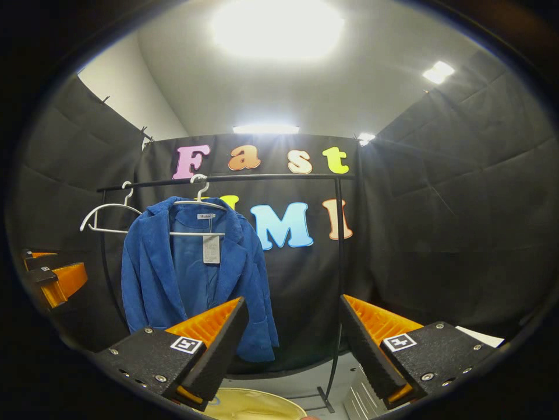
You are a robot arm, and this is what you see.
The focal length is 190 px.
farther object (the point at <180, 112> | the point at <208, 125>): point at <208, 125>
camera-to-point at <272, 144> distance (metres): 1.3
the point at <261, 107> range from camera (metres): 2.3
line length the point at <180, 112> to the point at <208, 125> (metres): 0.6
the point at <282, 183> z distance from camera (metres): 1.2
